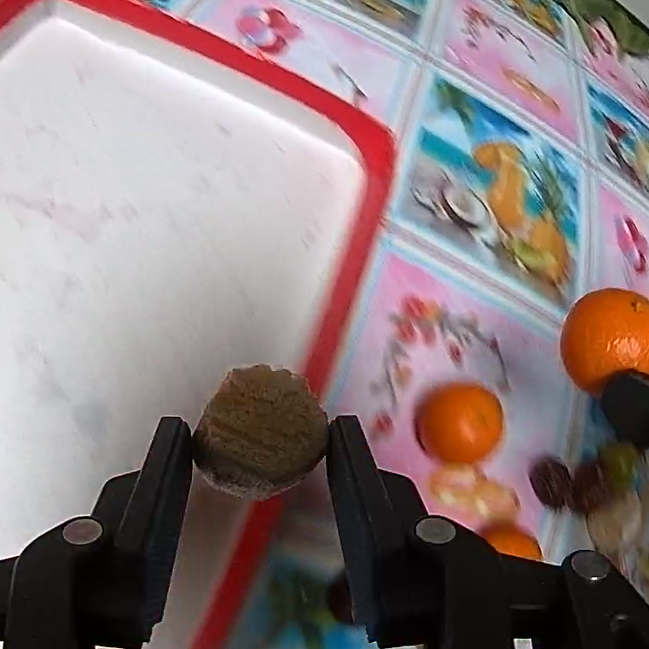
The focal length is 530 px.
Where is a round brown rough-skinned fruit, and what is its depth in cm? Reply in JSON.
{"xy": [263, 438], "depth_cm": 11.1}
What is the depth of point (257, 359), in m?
0.205
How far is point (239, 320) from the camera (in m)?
0.209
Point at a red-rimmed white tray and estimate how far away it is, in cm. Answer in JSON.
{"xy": [350, 257], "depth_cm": 22.4}
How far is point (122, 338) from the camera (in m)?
0.193
